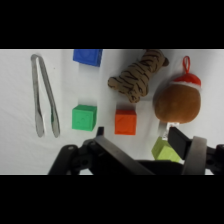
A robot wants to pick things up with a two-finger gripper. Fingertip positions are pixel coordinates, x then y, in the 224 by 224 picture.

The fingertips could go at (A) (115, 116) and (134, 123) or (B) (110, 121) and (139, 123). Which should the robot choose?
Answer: B

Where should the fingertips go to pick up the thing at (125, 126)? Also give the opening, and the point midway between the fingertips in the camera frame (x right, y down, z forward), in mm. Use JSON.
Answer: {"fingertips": [[111, 120], [138, 121]], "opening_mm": 76, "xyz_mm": [35, 22, 339]}

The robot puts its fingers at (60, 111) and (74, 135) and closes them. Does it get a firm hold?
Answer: No

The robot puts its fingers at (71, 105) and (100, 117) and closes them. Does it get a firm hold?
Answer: Yes

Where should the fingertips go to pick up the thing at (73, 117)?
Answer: [[70, 116], [101, 119]]

